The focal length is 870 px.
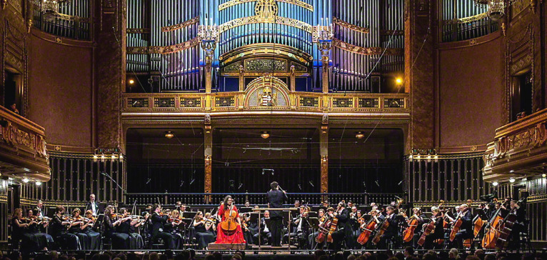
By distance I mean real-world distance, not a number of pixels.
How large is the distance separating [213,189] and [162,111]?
4.36 meters

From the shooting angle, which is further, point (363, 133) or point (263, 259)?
point (363, 133)

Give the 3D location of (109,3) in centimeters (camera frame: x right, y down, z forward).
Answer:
(-481, -370, 2548)

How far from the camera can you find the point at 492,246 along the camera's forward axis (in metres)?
18.8

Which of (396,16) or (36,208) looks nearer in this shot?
(36,208)

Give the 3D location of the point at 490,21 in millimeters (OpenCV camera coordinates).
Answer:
(6177, -3094, 24672)

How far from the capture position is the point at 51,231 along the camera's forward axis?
19094mm

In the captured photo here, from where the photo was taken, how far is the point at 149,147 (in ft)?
94.8

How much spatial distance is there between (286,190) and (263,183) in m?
0.79

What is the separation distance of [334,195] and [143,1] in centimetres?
838

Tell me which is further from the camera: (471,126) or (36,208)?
(471,126)

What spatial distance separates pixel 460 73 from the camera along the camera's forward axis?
25.2m

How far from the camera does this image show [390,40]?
1059 inches

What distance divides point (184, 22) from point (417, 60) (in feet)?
23.1

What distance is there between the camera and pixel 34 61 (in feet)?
77.9

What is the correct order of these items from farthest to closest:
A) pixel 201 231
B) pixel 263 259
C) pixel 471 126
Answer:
1. pixel 471 126
2. pixel 201 231
3. pixel 263 259

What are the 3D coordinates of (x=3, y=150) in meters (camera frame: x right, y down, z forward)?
(-5.56, 0.42, 17.91)

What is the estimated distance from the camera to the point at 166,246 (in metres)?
19.4

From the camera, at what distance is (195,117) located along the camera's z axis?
25.3 m

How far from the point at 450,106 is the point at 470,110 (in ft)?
2.01

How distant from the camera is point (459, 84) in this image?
25125 millimetres

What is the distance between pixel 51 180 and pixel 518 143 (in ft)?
41.6

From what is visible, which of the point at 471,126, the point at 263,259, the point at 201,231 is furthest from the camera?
the point at 471,126
